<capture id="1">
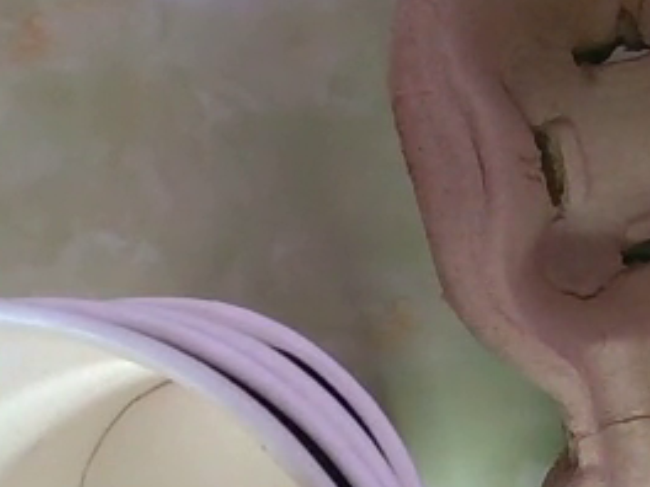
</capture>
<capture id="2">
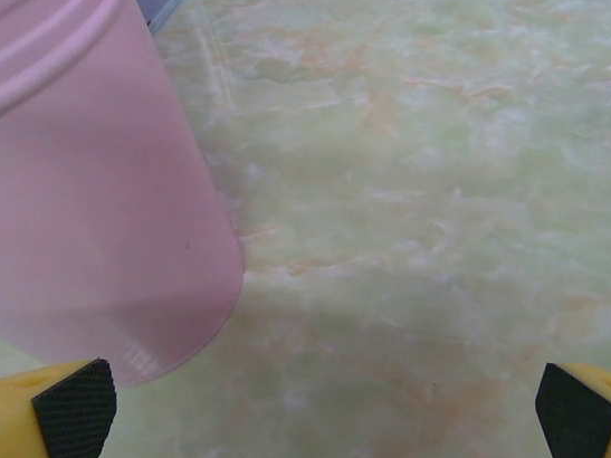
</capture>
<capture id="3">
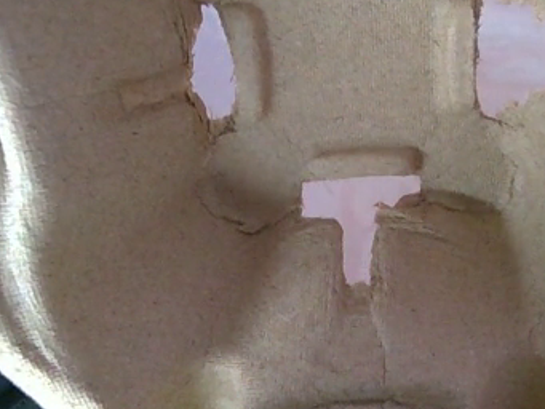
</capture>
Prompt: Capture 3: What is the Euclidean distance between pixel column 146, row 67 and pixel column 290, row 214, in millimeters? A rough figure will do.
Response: 34

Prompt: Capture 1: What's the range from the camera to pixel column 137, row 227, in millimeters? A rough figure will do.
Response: 255

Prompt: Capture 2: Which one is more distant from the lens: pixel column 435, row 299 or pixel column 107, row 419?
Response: pixel column 435, row 299

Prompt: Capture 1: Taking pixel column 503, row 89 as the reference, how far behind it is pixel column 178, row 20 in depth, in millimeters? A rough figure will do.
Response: 55

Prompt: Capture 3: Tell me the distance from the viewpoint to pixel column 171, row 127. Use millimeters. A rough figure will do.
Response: 99

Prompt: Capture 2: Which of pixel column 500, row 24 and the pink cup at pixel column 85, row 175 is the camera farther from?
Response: pixel column 500, row 24

